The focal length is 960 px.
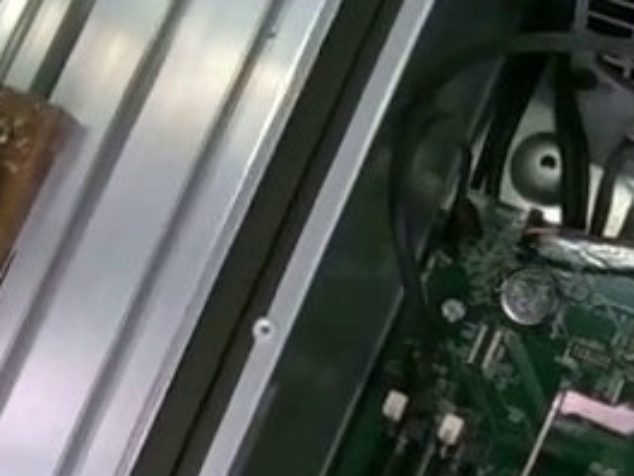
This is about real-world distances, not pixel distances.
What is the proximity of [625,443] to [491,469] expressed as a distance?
48 mm

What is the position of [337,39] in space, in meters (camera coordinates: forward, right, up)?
(0.211, 0.005, 0.041)

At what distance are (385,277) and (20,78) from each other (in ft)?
0.67

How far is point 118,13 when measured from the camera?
0.43 m

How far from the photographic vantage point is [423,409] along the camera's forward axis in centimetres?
32.4

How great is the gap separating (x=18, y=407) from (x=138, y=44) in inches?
6.17

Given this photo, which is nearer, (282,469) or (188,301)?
(282,469)

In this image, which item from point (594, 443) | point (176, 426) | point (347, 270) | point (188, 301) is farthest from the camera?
point (188, 301)

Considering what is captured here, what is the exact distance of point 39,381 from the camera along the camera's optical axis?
0.39 m

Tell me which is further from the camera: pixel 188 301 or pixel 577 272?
pixel 188 301

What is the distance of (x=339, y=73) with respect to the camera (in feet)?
0.69

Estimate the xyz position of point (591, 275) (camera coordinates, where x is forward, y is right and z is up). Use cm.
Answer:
(33.4, 9.8, -1.3)

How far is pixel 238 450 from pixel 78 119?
25.4cm

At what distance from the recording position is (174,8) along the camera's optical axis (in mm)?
424

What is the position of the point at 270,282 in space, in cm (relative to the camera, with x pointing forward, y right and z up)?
(20.0, -0.9, -0.9)

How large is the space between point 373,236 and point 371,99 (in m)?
0.08

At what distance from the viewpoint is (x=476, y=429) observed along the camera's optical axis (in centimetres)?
32.7

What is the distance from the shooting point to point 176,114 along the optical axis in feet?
1.34

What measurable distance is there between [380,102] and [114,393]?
0.22m

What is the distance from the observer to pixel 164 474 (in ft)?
0.63

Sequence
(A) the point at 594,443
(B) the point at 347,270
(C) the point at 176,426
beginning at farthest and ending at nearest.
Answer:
(A) the point at 594,443 → (B) the point at 347,270 → (C) the point at 176,426

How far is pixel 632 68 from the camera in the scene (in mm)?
351

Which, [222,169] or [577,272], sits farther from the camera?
[222,169]
